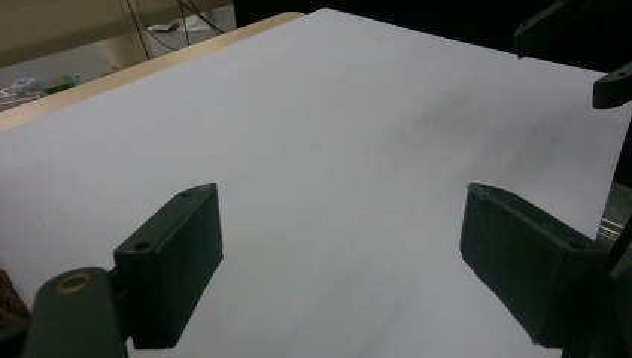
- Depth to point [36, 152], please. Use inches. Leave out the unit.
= 12.3
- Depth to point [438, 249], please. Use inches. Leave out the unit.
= 9.1
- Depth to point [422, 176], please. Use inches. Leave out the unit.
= 11.3
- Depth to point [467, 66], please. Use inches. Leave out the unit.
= 17.4
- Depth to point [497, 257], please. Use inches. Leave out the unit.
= 3.3
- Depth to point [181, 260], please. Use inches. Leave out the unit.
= 2.9
